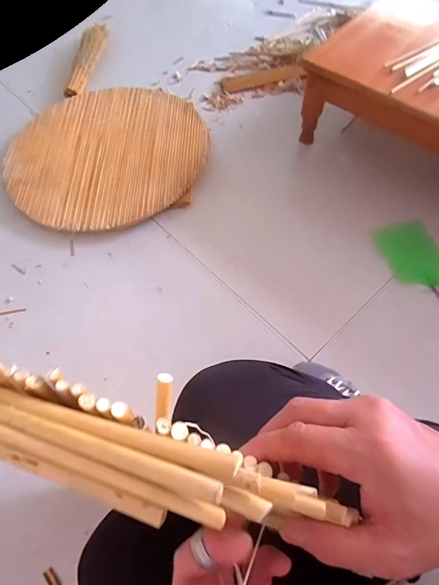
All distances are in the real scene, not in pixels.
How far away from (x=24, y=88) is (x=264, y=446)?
4.777 ft

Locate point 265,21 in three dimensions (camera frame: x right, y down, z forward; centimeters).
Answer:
(16.9, -99.3, 137.6)

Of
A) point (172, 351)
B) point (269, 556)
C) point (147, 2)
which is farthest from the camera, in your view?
point (147, 2)

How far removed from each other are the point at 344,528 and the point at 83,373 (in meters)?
0.662

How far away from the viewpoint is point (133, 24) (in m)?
1.427

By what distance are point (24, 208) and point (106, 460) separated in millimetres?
986

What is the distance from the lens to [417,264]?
847 mm

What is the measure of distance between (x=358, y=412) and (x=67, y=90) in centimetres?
132.4

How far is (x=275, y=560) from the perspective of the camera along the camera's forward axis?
0.215 meters

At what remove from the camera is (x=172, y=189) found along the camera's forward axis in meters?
0.976

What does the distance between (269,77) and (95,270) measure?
0.851 m

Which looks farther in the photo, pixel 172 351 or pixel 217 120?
pixel 217 120

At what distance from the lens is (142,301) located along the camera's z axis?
863 mm

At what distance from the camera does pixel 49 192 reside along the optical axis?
99.8cm

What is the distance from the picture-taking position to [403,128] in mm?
839

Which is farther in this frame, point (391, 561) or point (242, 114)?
point (242, 114)

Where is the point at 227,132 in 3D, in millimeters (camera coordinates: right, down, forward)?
(23, -480, 1127)

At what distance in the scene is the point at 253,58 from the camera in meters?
1.247

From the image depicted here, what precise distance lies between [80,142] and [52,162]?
0.106m

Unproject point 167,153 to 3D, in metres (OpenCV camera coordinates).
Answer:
(-0.146, -0.388, 1.051)

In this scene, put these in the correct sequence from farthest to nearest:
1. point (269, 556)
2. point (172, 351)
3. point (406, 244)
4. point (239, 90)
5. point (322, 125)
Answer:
1. point (239, 90)
2. point (322, 125)
3. point (406, 244)
4. point (172, 351)
5. point (269, 556)

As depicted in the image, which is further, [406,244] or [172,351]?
[406,244]

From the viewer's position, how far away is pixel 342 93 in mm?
868
